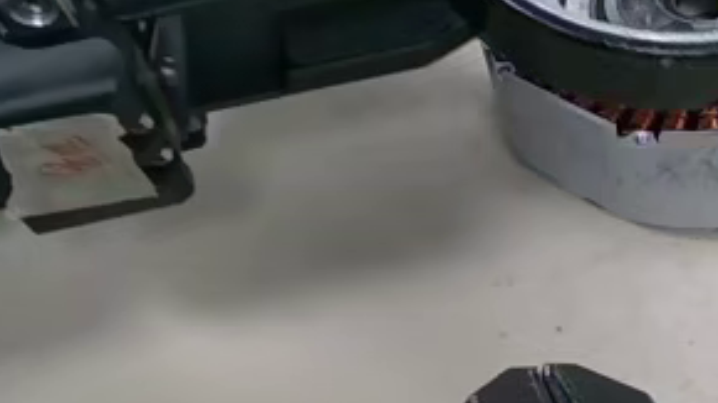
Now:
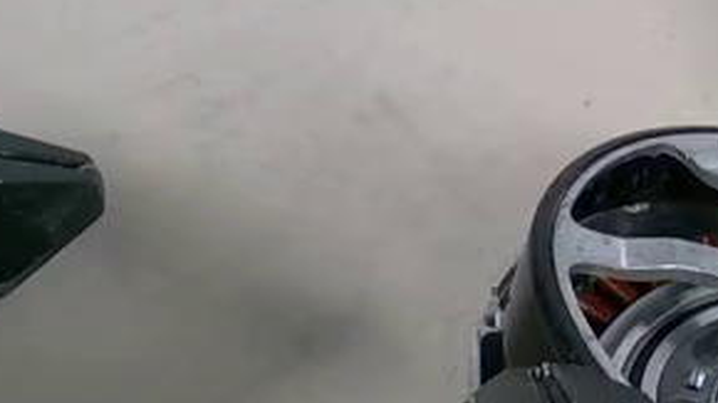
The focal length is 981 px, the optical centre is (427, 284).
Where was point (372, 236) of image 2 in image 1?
hidden
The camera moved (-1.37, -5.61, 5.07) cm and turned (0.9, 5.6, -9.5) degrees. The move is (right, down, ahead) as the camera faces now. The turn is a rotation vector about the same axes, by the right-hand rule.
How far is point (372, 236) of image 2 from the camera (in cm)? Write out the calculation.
Match in image 1: hidden, so can't triangulate
Depth ≈ 19.9 cm
